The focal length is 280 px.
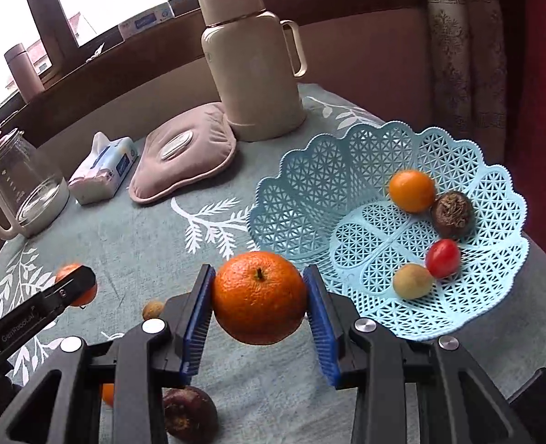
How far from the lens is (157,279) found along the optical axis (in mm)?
265

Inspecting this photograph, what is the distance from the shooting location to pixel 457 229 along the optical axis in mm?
192

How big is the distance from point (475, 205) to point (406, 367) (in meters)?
0.20

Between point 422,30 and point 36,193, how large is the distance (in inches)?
44.40

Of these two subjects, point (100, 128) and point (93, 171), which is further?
point (100, 128)

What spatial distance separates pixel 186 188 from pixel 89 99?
1.394ft

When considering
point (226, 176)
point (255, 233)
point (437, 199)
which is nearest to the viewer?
point (255, 233)

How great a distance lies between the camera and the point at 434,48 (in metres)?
0.65

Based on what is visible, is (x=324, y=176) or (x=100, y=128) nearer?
(x=324, y=176)

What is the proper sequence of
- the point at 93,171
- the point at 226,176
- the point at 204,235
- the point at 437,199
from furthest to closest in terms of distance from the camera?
1. the point at 93,171
2. the point at 226,176
3. the point at 204,235
4. the point at 437,199

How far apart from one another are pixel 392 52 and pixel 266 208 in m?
0.74

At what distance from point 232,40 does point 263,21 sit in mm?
51

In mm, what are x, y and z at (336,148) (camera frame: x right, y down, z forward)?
(64, -73, 271)

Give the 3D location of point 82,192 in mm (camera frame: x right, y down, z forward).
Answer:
(-326, -46, 403)

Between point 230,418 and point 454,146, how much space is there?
0.956 ft

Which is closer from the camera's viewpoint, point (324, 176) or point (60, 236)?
point (324, 176)

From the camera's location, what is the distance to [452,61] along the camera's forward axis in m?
0.60

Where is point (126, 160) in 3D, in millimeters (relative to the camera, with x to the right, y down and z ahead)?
(-263, -108, 451)

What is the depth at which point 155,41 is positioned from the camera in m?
0.49

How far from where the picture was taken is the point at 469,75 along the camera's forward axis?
0.60 meters

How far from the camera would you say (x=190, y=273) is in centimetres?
26.0

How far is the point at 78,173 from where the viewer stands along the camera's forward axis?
0.40 m

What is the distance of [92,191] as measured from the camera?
400 millimetres
